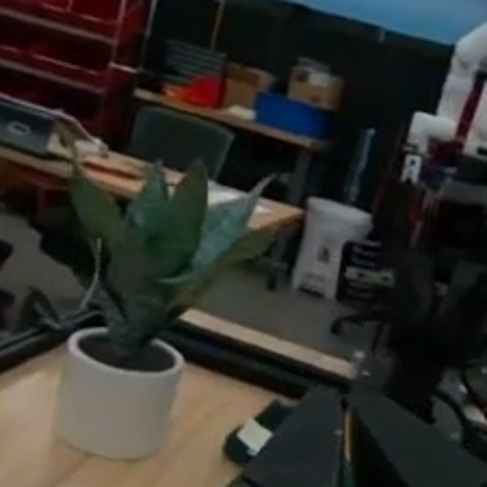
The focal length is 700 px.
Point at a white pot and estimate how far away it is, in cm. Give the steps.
Location: (115, 403)
Edge pixels: (59, 383), (171, 407)
Size in the image = sqrt((171 - 59)^2 + (407 - 383)^2) = 115 px
Physical size ≈ 9.2 cm
Depth = focal length * physical size / size in the image = 700 * 9.2 / 115 = 56.0 cm
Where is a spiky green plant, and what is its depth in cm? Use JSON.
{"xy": [174, 241], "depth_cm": 54.6}
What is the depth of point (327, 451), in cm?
8.2
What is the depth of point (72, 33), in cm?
486.1
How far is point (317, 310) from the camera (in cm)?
482.4
